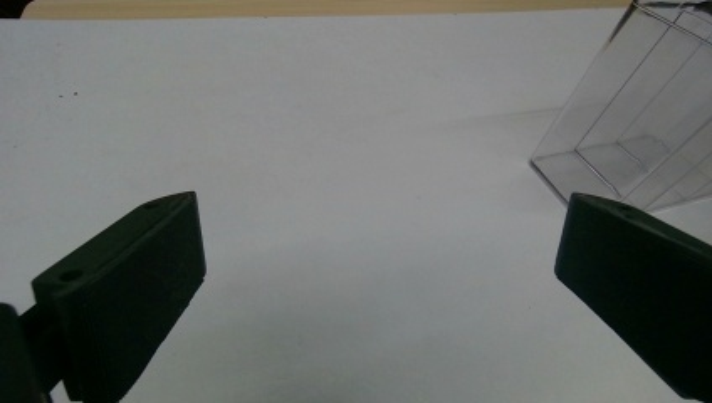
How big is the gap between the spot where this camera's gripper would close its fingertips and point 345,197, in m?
0.098

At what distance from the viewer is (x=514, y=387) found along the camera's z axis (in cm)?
15.2

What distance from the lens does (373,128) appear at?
0.822 ft

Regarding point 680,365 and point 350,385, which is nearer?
point 680,365

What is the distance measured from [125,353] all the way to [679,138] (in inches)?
8.65

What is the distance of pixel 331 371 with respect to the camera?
0.485 feet

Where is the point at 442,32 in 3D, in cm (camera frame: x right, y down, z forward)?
(8.4, -16.6, 35.6)

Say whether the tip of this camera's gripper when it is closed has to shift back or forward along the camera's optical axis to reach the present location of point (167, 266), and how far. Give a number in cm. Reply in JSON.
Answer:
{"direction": "back", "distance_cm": 3.7}

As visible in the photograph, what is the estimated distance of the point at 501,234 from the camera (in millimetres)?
205

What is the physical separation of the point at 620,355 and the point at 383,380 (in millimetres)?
112

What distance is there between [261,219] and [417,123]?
0.436ft

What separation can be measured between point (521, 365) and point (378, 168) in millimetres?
128

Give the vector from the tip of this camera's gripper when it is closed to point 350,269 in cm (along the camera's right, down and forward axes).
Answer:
(-1.3, 3.1, 6.8)

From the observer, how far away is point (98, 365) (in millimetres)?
58

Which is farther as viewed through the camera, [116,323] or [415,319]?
[415,319]

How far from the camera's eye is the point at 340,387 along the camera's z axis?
5.69 inches

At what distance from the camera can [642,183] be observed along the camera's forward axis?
19.3 centimetres

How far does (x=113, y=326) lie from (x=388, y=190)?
16.8 centimetres

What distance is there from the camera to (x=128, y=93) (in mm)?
242

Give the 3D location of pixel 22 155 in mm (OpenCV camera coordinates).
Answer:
(-183, -26, 198)

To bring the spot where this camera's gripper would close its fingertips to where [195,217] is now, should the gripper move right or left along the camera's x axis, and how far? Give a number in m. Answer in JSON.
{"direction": "left", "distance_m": 0.047}

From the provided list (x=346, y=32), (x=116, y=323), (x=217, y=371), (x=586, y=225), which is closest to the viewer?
(x=116, y=323)

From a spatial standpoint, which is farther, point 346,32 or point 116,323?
point 346,32

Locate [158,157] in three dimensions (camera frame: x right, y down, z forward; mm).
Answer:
(-114, -26, 210)

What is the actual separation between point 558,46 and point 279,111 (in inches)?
11.76

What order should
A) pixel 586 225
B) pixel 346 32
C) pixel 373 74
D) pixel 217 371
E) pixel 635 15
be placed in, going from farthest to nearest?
pixel 346 32, pixel 373 74, pixel 635 15, pixel 217 371, pixel 586 225

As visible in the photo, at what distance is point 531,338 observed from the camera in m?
0.167
